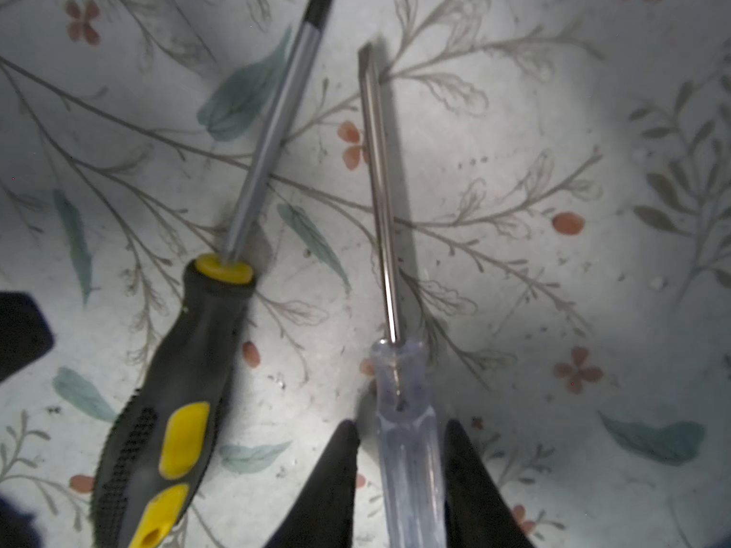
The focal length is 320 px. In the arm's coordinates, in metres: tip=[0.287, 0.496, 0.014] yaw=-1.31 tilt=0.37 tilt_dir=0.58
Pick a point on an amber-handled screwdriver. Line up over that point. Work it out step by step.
Amber-handled screwdriver: at (157, 452)
Spot straight below the gripper: (397, 439)
Error right in the picture ≈ -0.060 m
Error up in the picture ≈ 0.005 m, ignoring height (the point only appears below the landing spot because of the viewpoint)
Picture right, in the arm's axes = (cos(yaw), sin(yaw)) = (cos(-1.31), sin(-1.31)) = (0.258, -0.966)
Picture up, in the arm's axes = (-sin(yaw), cos(yaw)) = (0.966, 0.258)
Move = error right * picture right + error up * picture up = -0.060 * (0.258, -0.966) + 0.005 * (0.966, 0.258) = (-0.011, 0.059) m
Target = tip + move = (0.287, 0.496) + (-0.011, 0.059) = (0.276, 0.555) m
Distance to move = sqrt((-0.011)^2 + 0.059^2) = 0.060 m
Lined up before the move (within 0.02 m)? 0.060 >= 0.02, so no
